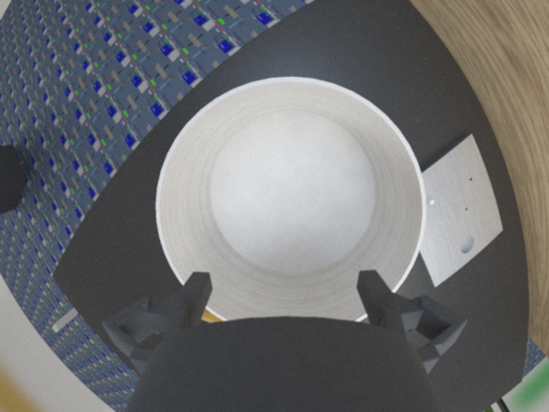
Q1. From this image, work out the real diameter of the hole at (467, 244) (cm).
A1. 3 cm

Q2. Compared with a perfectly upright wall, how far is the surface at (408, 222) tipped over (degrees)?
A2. 1 deg

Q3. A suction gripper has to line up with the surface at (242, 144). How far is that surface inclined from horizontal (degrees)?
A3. 0 deg

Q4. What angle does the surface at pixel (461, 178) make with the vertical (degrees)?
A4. 90 deg

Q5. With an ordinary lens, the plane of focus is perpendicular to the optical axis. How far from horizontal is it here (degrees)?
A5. 15 deg

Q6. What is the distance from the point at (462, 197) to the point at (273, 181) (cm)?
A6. 29 cm

